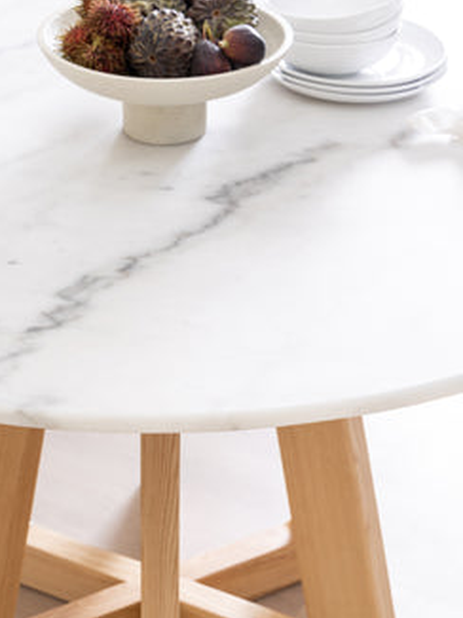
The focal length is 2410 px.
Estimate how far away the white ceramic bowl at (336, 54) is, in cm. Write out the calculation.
Endpoints: (285, 57), (389, 49)
True span ≈ 14.5 cm
Span in pixels = sqrt((389 - 285)^2 + (57 - 49)^2) = 104 px
Depth = focal length * true span / span in pixels = 2410 * 14.5 / 104 = 336.0 cm
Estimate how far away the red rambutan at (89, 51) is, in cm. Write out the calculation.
Endpoints: (62, 35), (126, 70)
True span ≈ 9.5 cm
Span in pixels = sqrt((126 - 62)^2 + (70 - 35)^2) = 73 px
Depth = focal length * true span / span in pixels = 2410 * 9.5 / 73 = 313.6 cm
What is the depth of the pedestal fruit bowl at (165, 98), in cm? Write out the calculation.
Endpoints: (39, 43), (291, 44)
True span ≈ 33.2 cm
Span in pixels = sqrt((291 - 39)^2 + (44 - 43)^2) = 252 px
Depth = focal length * true span / span in pixels = 2410 * 33.2 / 252 = 317.5 cm
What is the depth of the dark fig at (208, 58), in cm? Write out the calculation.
Endpoints: (190, 66), (231, 66)
True span ≈ 5.3 cm
Span in pixels = 231 - 190 = 41 px
Depth = focal length * true span / span in pixels = 2410 * 5.3 / 41 = 311.5 cm
